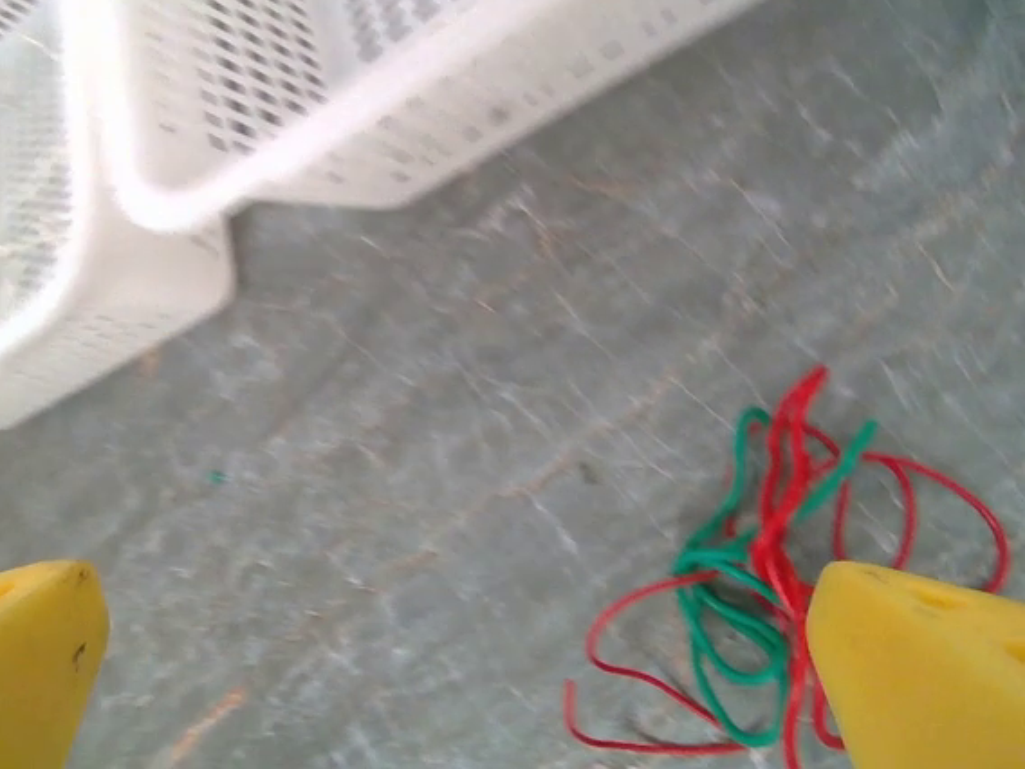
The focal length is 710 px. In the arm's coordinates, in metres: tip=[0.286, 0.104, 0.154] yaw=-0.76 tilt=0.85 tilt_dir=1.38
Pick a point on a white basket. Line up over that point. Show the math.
White basket: pixel (17, 286)
Where the gripper would land: (701, 537)
Offset right in the picture: about -0.390 m
Offset up in the picture: about 0.137 m
Picture right, in the arm's axes = (cos(yaw), sin(yaw)) = (cos(-0.76), sin(-0.76)) = (0.725, -0.689)
Picture up, in the arm's axes = (-sin(yaw), cos(yaw)) = (0.689, 0.725)
Move = offset right * picture right + offset up * picture up = -0.390 * (0.725, -0.689) + 0.137 * (0.689, 0.725) = (-0.188, 0.368) m
New position = tip + move = (0.286, 0.104) + (-0.188, 0.368) = (0.098, 0.472) m
Length of the move = sqrt((-0.188)^2 + 0.368^2) = 0.413 m
Lined up before moving (within 0.02 m)? 0.413 >= 0.02, so no
